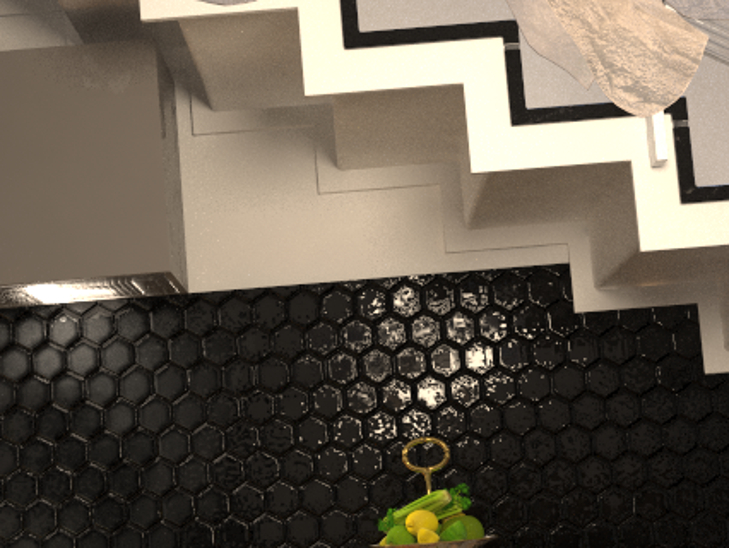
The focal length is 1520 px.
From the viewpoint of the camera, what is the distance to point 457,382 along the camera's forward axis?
3.61 meters

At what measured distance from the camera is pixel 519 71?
281 centimetres

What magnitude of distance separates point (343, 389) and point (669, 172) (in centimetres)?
112

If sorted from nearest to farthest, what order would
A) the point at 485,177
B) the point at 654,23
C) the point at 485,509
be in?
the point at 654,23
the point at 485,177
the point at 485,509

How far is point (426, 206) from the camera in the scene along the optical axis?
3.70 metres

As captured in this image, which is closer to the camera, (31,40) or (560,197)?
(560,197)

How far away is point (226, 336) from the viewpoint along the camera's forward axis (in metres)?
3.63

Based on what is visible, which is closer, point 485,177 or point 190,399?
point 485,177

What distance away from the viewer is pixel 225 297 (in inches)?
143

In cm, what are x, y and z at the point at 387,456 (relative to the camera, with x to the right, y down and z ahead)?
(5, 43, 359)

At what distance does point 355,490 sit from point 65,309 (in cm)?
82

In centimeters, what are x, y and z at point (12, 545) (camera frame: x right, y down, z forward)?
(-83, 64, 355)

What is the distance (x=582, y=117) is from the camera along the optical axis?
2.80 meters

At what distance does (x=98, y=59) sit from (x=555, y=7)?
2.33m

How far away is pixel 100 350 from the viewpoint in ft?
11.9

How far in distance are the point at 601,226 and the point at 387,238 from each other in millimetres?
530

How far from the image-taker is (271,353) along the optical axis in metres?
3.62

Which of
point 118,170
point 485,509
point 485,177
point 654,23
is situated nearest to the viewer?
point 654,23

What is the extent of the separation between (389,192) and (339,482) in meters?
0.71

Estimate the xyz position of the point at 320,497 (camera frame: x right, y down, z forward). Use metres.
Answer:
(-0.10, 0.53, 3.57)

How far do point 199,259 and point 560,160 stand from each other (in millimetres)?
1175

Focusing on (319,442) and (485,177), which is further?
(319,442)

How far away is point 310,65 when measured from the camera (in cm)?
283
